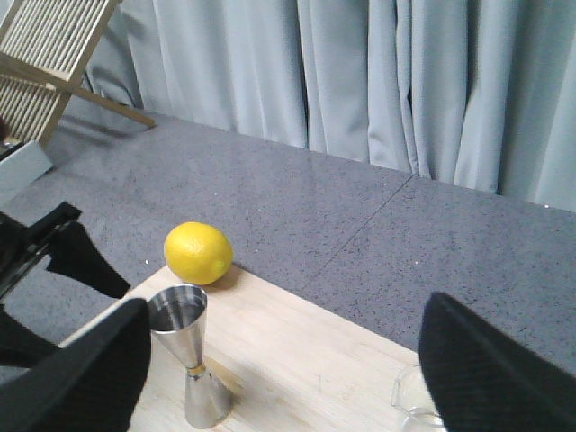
Input: Find the gripper-frame vertical offset from the pointing axis to the wooden board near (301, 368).
Output: 20.5 centimeters down
Input: left/right distance from the fingertips to the jigger
Output: 8.2 centimeters to the left
Input: Quick one: depth of the jigger?
Output: 32.5 centimeters
Input: Sideways distance, fingertips to the wooden board?
Output: 1.1 centimeters to the right
Input: What forward distance along the tool axis separates the fingertips from the wooden board?
Output: 22.2 centimeters
